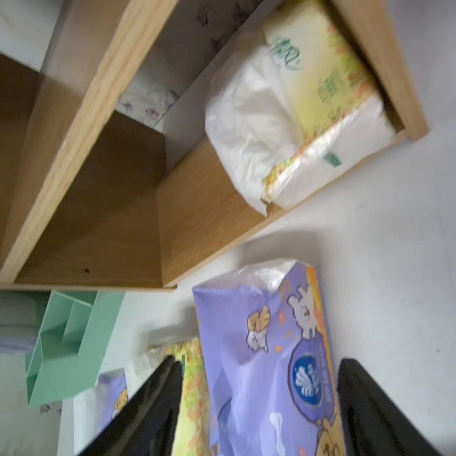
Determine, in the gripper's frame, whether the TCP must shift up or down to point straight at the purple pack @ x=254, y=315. down
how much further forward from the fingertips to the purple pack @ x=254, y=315 7.1 centimeters
